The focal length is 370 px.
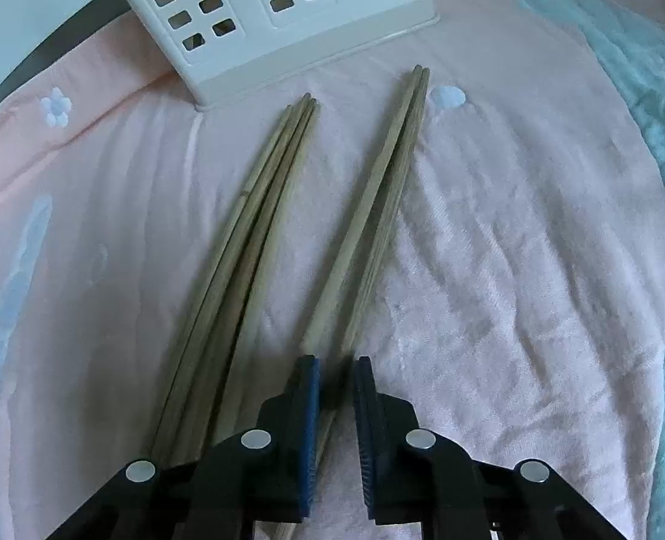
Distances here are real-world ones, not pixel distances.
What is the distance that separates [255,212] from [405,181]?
7.1 centimetres

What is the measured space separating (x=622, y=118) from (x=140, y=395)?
27.7 centimetres

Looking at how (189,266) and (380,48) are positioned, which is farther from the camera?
(380,48)

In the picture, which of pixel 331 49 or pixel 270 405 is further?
pixel 331 49

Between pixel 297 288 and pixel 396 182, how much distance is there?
63 millimetres

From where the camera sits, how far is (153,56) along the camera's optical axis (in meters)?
0.275

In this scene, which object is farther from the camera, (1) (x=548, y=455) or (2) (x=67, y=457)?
(2) (x=67, y=457)

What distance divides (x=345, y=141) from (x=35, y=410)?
0.798 ft

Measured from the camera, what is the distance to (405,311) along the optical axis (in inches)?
5.21

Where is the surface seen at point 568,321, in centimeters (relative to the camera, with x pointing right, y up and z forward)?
(8.2, -1.7, 11.1)

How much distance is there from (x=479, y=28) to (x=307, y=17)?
0.391ft

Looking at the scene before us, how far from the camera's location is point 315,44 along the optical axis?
0.217 m

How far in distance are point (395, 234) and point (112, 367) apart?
15.0cm

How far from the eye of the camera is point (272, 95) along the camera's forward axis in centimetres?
22.3

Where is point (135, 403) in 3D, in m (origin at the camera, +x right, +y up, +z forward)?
(-0.090, -0.061, 0.146)

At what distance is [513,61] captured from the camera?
0.597ft

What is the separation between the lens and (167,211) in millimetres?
199

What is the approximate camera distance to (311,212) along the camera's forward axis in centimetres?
16.6

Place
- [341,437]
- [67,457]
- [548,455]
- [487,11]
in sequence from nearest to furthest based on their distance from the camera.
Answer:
1. [548,455]
2. [341,437]
3. [67,457]
4. [487,11]

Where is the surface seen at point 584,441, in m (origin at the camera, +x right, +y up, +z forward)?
(0.082, -0.055, 0.091)

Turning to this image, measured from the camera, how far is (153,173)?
0.736 ft

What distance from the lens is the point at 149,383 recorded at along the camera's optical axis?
0.149 meters

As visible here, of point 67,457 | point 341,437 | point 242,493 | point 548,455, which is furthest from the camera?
point 67,457
